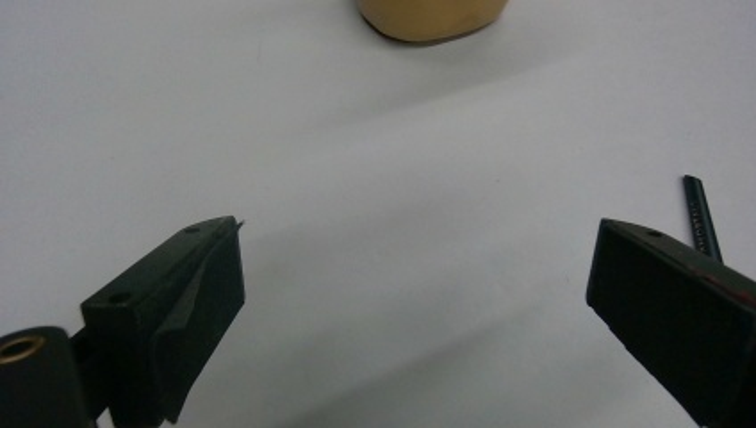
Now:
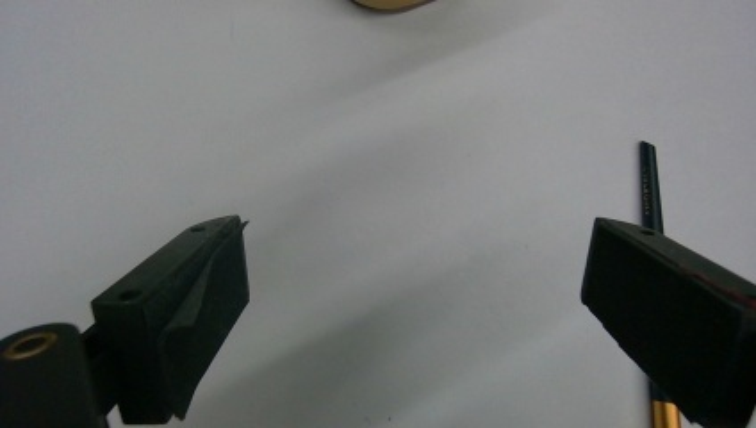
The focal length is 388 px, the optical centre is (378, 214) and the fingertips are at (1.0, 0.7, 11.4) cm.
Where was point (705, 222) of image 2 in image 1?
out of view
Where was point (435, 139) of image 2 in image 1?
[461, 164]
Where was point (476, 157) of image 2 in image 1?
[505, 183]
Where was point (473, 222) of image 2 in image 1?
[504, 248]
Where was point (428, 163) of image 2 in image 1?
[453, 186]
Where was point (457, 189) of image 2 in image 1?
[485, 214]
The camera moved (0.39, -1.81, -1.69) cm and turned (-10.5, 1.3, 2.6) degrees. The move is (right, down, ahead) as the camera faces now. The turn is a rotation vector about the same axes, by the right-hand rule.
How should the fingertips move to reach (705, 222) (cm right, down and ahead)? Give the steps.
Same point in image 1: out of view, so can't triangulate
Depth ≈ 16.5 cm
Right of the camera = (x - centre x) · depth / focal length = (705 - 378) · 16.5 / 388 = 13.9 cm
Down from the camera = (y - centre y) · depth / focal length = (222 - 214) · 16.5 / 388 = 0.3 cm
From the fingertips = (right, down, depth) - fingertips = (13.9, 0.3, 16.5) - (1.0, 0.7, 11.4) = (12.9, -0.4, 5.1) cm
Between the fingers? no
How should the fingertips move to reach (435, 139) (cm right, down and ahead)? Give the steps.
Same point in image 1: (461, 164)
Lens distortion: small
Corrected for the turn = (461, 164) rotated by (10.5, -1.3, -2.6) degrees = (451, 86)
Shift in y = 86 - 139 = -53 px
Pixels from centre = 86 - 214 = -128 px
Depth = (focal length · move down - pixels from centre · move ahead) / shift = (388 · (-1.81) - (-128) · (-1.69)) / (-53) = (-702.28 - 216.32) / (-53) = -918.6 / (-53) = 17.3 cm
Right of the camera = (x - centre x) · depth / focal length = (435 - 378) · 17.3 / 388 = 2.5 cm
Down from the camera = (y - centre y) · depth / focal length = (139 - 214) · 17.3 / 388 = -3.3 cm
From the fingertips = (right, down, depth) - fingertips = (2.5, -3.3, 17.3) - (1.0, 0.7, 11.4) = (1.5, -4.0, 5.9) cm
Between the fingers? no
